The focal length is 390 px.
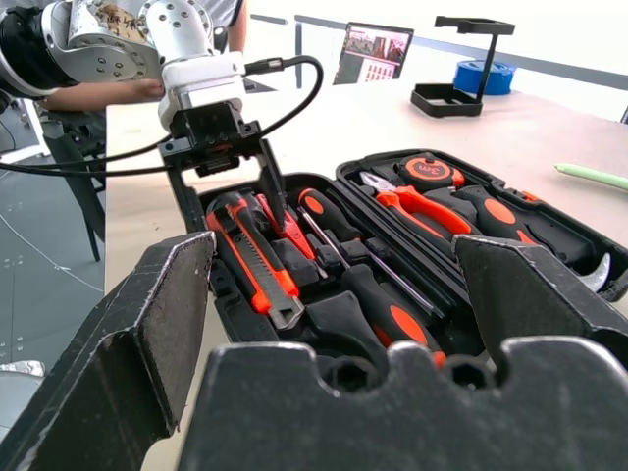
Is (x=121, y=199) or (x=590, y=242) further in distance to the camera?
(x=121, y=199)

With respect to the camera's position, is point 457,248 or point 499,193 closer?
point 457,248

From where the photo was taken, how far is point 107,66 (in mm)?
299

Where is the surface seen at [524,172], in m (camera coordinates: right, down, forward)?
(0.265, -0.076, 0.473)

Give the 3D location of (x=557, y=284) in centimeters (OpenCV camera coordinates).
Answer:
(4.2, 0.8, 6.5)

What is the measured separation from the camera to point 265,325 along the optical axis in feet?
0.753

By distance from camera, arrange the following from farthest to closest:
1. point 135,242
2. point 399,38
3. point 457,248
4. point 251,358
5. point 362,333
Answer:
1. point 399,38
2. point 135,242
3. point 362,333
4. point 457,248
5. point 251,358

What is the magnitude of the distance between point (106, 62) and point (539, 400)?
1.137 ft

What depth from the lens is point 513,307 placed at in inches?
2.95

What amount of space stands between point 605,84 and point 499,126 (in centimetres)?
35.8

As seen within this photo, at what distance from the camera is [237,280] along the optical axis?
0.854ft

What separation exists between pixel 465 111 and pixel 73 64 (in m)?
0.564

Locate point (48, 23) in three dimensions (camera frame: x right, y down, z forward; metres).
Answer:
(-0.191, -0.155, 0.281)

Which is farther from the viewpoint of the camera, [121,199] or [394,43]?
[394,43]

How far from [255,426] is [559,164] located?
1.698 feet

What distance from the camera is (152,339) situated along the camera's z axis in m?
0.061

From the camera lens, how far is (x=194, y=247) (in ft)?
0.295

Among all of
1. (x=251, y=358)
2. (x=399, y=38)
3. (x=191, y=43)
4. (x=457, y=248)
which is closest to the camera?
(x=251, y=358)

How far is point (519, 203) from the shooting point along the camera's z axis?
343mm

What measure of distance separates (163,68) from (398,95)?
583 mm

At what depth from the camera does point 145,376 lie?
0.201 ft

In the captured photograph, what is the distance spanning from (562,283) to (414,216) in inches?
10.91

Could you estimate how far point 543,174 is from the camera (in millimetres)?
467
